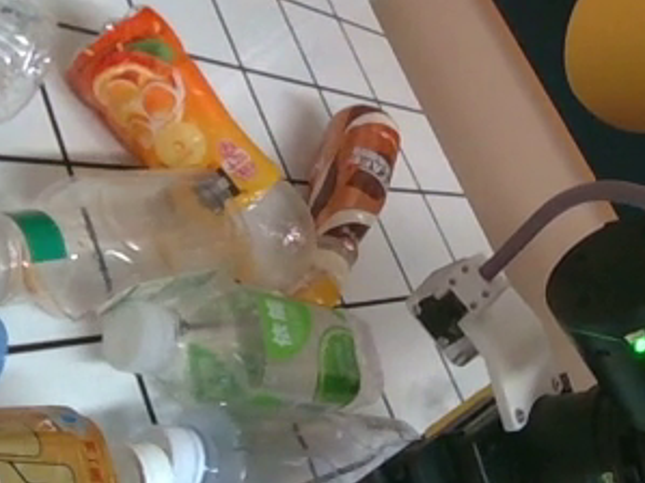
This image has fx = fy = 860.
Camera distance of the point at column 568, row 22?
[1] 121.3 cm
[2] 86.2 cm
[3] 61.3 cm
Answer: 2
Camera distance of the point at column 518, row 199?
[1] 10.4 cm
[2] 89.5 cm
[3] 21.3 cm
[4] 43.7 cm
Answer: 2
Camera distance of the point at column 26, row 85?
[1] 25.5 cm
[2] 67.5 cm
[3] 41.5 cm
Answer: 3
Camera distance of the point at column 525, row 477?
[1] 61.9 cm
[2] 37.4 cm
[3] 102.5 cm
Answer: 2
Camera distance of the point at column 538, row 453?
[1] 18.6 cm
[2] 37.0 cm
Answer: 2
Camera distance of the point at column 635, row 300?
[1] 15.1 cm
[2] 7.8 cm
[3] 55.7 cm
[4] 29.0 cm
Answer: 4
